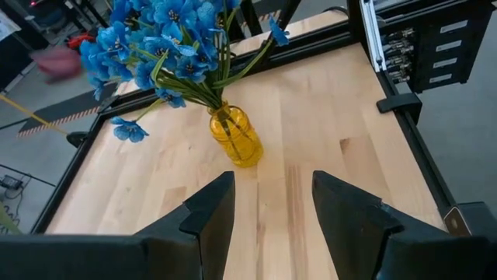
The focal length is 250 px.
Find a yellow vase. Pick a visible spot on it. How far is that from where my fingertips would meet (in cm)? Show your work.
Where the fingertips would meet: pixel (273, 186), depth ≈ 11.0 cm
Yellow vase: pixel (231, 128), depth ≈ 38.4 cm
Forward = object depth − fingertip depth = 38.4 − 11.0 = 27.4 cm
Right of the fingertips ≈ -3.8 cm
Down from the fingertips ≈ -4.0 cm
Distance = √(forward² + right² + down²) = √(27.4² + (-3.8)² + (-4.0)²) = 27.9 cm
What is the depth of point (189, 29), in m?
0.22
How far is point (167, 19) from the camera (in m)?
0.21
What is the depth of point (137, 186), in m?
0.52
